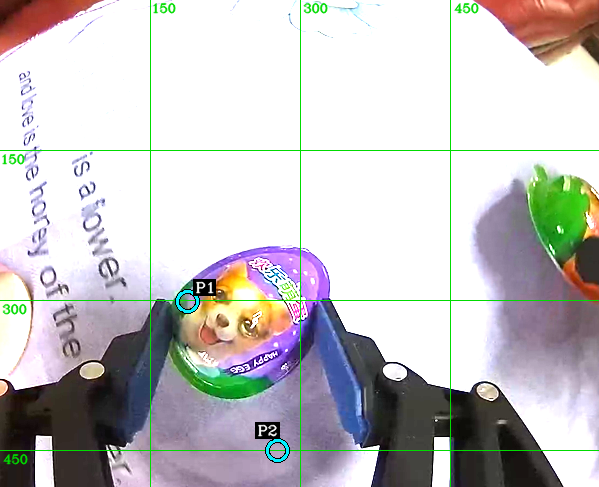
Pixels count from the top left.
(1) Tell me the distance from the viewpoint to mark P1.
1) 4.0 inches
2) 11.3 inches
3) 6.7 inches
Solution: 1) 4.0 inches
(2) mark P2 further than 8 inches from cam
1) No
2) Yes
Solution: 1) No
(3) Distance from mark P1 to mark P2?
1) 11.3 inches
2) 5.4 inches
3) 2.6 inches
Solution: 3) 2.6 inches
